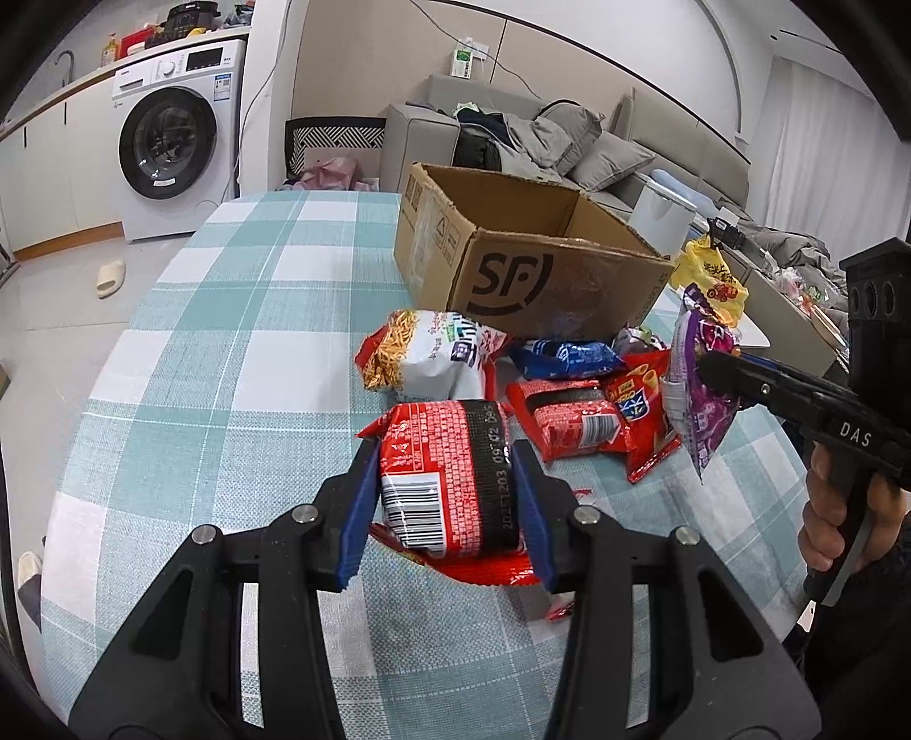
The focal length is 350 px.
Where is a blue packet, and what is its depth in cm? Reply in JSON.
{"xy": [542, 358], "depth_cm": 23.9}
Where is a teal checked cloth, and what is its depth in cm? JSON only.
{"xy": [229, 399], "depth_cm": 20.3}
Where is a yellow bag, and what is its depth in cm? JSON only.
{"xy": [700, 266], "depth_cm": 75.9}
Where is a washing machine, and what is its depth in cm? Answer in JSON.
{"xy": [169, 186], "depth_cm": 102.1}
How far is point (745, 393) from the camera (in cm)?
13.3
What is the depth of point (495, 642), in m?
0.129
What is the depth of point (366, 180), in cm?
185.1
